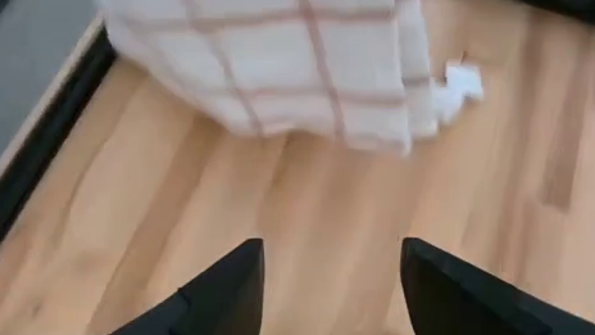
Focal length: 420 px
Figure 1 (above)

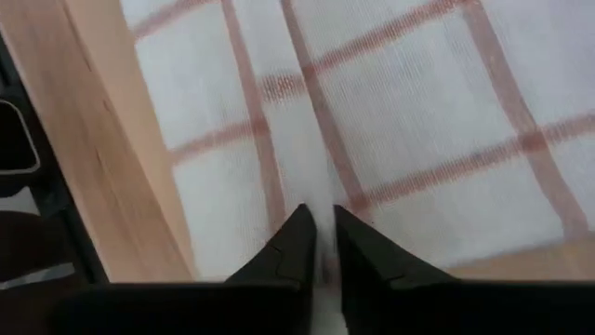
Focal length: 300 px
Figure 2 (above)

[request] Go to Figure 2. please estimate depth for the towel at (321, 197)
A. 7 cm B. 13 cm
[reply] B.
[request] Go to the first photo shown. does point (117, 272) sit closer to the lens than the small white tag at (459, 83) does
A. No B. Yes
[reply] B.
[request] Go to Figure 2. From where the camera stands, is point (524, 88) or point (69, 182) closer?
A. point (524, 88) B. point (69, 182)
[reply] A.
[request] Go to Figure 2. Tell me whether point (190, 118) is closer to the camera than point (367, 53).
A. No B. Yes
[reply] A.
